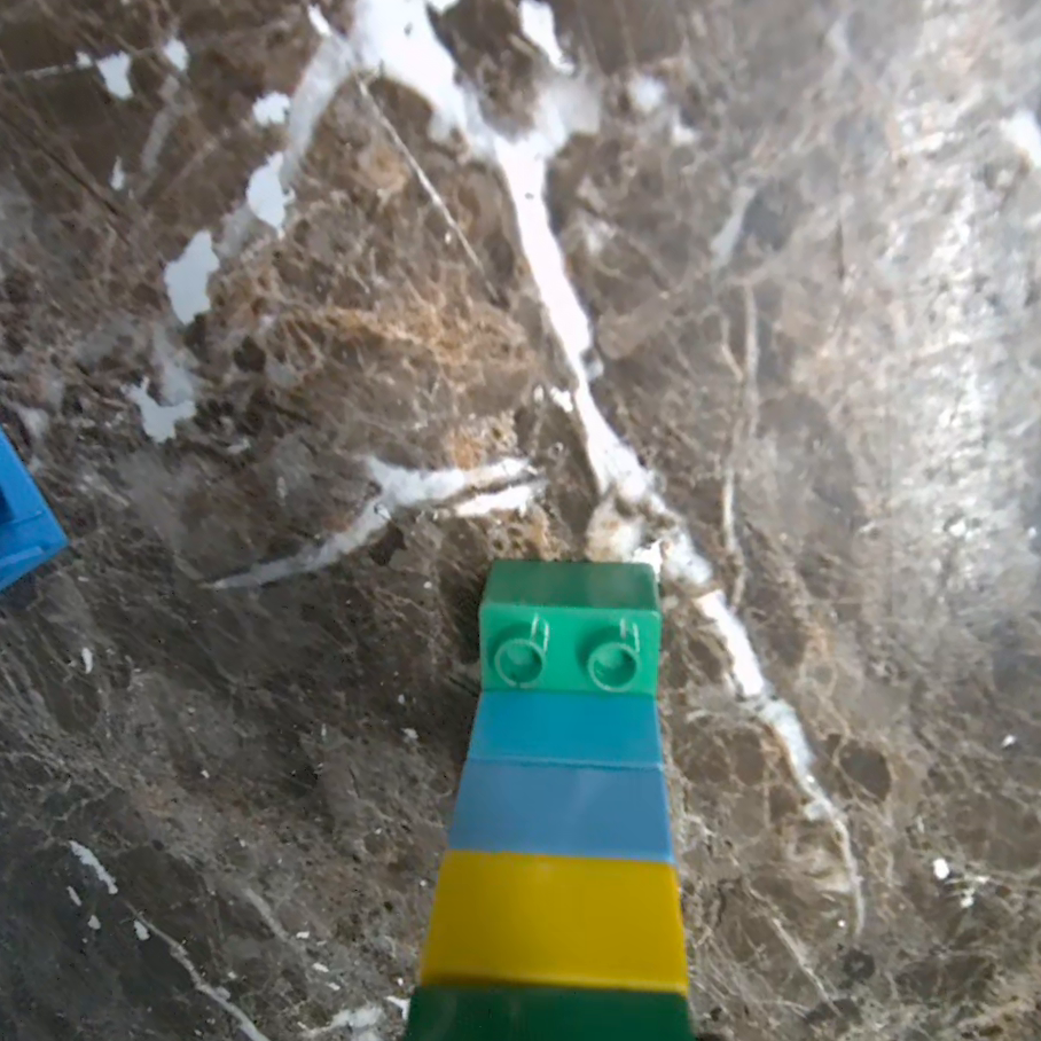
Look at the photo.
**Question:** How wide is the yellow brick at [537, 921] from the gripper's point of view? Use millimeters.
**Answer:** About 16 mm.

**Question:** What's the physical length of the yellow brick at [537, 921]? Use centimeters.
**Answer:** Approximately 3.1 cm.

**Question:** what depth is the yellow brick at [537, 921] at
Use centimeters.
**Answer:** 9.6 cm, roughly.

